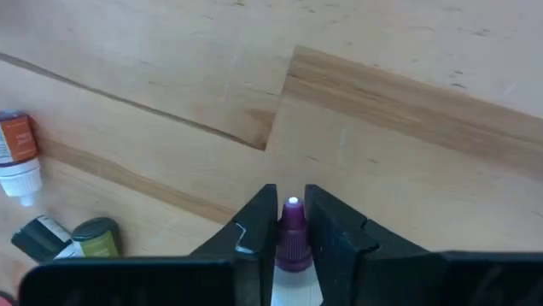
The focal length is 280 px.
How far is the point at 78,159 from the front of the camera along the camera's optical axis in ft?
0.46

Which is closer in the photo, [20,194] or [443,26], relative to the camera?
[443,26]

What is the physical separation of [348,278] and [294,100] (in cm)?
6.4

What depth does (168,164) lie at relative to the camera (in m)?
0.13

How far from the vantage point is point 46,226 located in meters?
0.15

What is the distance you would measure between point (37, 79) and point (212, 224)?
105mm

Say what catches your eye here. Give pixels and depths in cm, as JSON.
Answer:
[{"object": "orange-labelled bottle", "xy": [15, 157], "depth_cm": 12.9}, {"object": "purple-capped bottle", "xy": [292, 232], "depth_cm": 9.4}]

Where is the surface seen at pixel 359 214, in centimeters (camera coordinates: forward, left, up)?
(8.0, -2.5, -1.8)

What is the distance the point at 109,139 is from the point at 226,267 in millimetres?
122

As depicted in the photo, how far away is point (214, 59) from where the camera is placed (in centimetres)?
10.6

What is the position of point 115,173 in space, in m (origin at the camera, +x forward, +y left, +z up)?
(0.137, 0.077, -0.010)

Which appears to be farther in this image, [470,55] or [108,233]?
[108,233]

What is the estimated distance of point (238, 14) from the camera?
0.325ft

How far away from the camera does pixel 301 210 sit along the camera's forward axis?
0.321 ft

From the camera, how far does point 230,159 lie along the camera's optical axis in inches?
4.74

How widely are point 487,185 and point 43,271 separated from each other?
127mm

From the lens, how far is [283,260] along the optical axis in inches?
3.73

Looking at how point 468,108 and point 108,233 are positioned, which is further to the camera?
point 108,233
